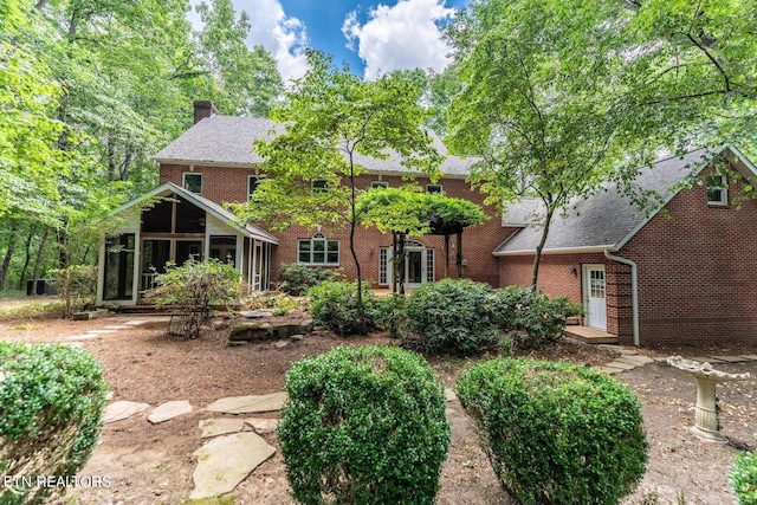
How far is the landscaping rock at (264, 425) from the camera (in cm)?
334.1
